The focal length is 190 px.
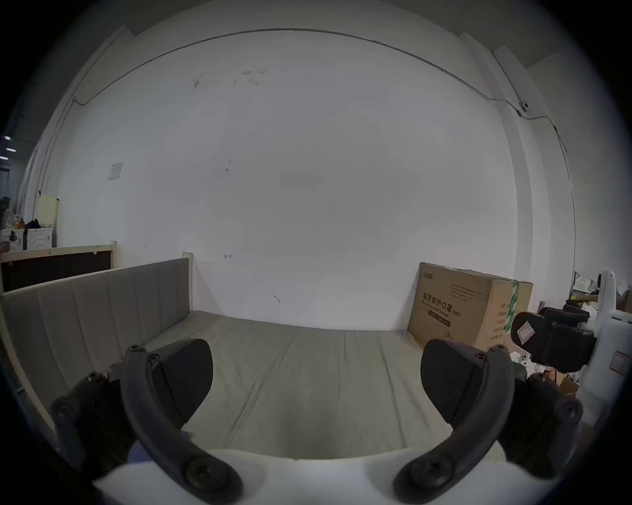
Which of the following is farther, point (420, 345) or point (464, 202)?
point (464, 202)

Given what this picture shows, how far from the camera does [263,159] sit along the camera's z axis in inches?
40.73

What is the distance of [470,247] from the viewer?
1.15 metres

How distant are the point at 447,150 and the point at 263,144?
53.76 inches

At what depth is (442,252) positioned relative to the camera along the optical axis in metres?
1.15

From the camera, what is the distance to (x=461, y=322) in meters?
0.70

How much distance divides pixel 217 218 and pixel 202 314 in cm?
62.2

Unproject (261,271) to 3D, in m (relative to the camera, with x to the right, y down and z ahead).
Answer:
(-0.325, 0.107, 1.087)

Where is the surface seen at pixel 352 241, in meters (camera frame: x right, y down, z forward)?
(0.218, -0.070, 1.103)

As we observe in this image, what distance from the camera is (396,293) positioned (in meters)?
1.15

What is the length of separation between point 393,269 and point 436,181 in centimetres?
72.1

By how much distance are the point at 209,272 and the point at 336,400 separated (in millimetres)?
1010

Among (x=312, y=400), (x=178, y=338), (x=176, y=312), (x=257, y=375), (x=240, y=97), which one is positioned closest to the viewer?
(x=312, y=400)

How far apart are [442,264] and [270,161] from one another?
4.467 feet

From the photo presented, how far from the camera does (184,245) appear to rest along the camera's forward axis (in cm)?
104.3

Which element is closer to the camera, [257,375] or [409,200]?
[257,375]

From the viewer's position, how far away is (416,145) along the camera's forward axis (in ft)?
3.52

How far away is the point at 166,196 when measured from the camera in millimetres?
1008

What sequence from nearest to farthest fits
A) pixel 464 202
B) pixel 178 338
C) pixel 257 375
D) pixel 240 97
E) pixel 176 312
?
pixel 257 375 < pixel 178 338 < pixel 176 312 < pixel 240 97 < pixel 464 202

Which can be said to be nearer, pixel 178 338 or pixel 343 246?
pixel 178 338

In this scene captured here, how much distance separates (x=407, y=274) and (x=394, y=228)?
0.32 m

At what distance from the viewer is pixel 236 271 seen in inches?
42.45

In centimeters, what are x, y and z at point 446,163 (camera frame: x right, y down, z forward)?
(99.1, -68.4, 109.0)
